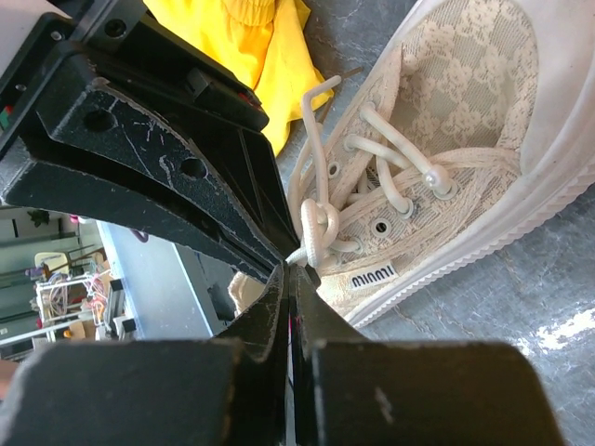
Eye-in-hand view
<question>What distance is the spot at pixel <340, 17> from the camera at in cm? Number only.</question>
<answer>23.5</answer>
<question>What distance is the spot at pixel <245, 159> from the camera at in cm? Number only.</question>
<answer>15.9</answer>
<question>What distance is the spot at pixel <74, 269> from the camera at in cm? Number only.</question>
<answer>447.2</answer>
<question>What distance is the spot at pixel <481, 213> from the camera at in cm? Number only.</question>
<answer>14.2</answer>
